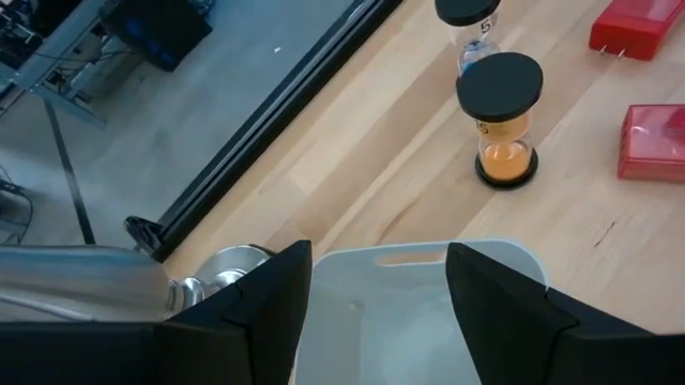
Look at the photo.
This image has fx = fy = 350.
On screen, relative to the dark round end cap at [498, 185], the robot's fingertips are lower.
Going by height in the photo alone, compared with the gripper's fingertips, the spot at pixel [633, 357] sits lower.
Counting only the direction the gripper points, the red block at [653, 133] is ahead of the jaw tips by 12.5cm.
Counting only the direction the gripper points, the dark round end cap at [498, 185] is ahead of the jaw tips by 16.3cm.
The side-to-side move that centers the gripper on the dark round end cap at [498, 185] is 11.0cm to the right.
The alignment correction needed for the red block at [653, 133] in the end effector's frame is 18.7cm to the right and 1.8cm up.
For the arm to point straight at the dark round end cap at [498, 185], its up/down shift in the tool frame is 3.0cm down.
